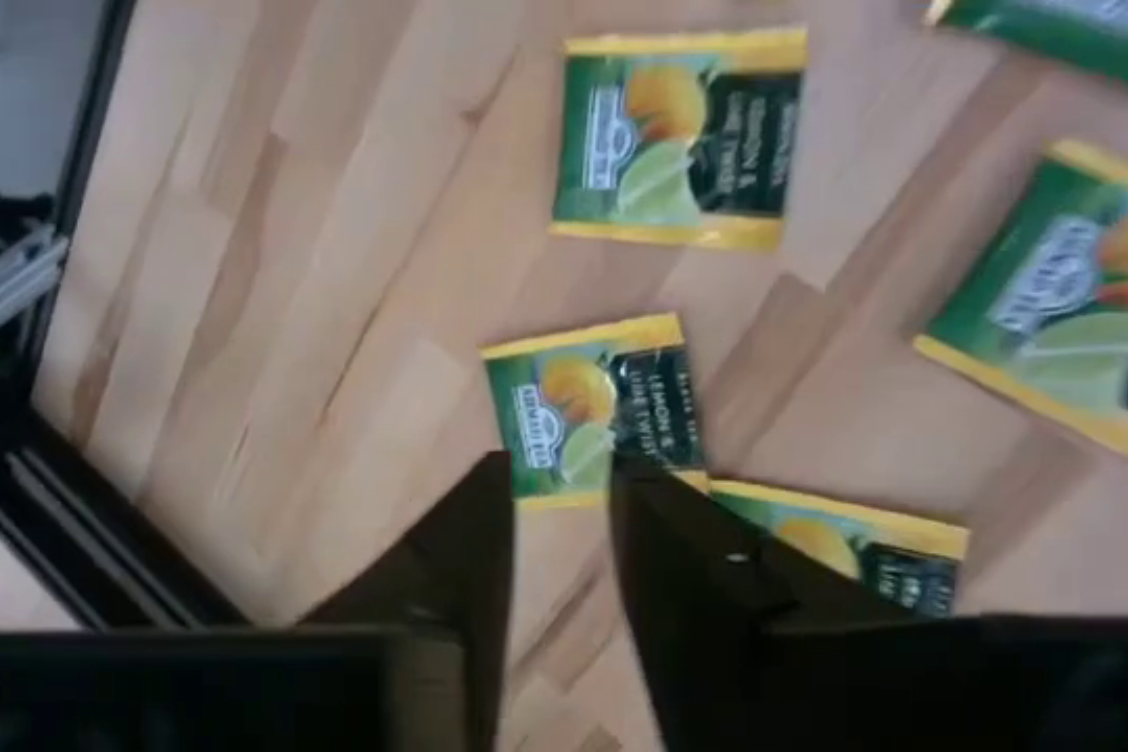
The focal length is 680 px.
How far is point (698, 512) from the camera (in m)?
0.082
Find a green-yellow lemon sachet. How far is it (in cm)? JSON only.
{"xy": [1058, 324], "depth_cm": 18.6}
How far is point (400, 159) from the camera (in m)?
0.267
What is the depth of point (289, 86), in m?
0.283
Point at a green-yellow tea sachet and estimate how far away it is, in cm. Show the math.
Position in the image: (682, 103)
Edge pixels: (564, 123), (791, 141)
Span in pixels = sqrt((791 - 564)^2 + (141 - 123)^2) = 228 px
Actual span: about 7.3 cm
Distance from the camera = focal length * actual span / span in pixels = 680 * 7.3 / 228 = 21.8 cm
